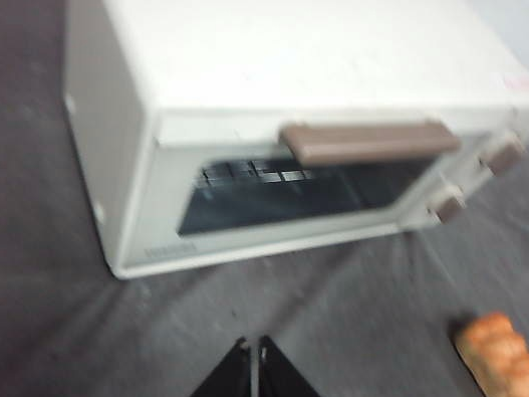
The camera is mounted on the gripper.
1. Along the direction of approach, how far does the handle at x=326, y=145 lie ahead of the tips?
15.2cm
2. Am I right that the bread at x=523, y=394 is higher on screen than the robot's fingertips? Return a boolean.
False
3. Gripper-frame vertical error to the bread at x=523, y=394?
19.4cm down
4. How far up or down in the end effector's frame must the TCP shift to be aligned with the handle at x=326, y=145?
3.2cm up
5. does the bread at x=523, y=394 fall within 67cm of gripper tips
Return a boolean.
True
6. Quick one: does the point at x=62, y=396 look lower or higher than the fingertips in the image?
Lower
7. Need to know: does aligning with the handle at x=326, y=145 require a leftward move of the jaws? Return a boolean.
False
